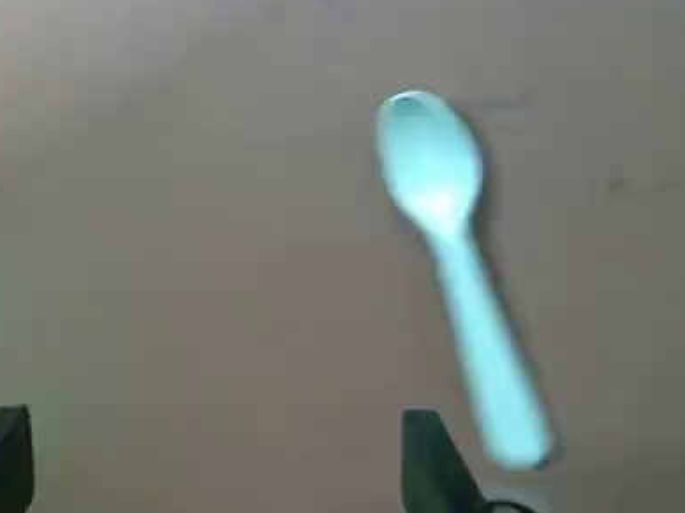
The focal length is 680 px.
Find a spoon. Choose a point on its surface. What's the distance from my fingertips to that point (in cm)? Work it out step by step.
Where the fingertips would meet: pixel (222, 420), depth: about 15.6 cm
Spoon: pixel (458, 265), depth: about 26.3 cm
Forward = object depth - fingertip depth = 26.3 - 15.6 = 10.7 cm
Right of the fingertips: about 8.6 cm
Down from the fingertips: about -2.2 cm
Distance = sqrt(forward^2 + right^2 + down^2) = sqrt(10.7^2 + 8.6^2 + (-2.2)^2) = 13.9 cm
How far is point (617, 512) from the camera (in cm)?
26.6
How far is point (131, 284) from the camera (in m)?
0.358
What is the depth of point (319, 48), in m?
0.270
